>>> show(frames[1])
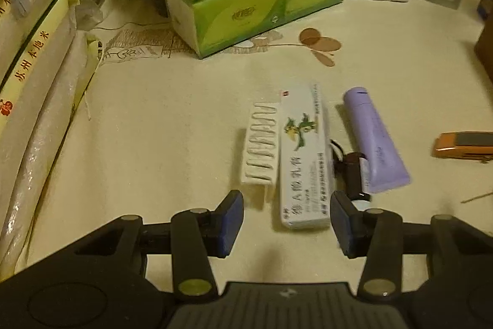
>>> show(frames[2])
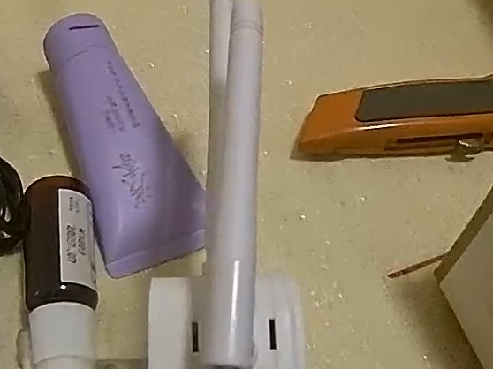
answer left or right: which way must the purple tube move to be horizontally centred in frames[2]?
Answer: right
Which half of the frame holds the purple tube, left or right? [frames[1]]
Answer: right
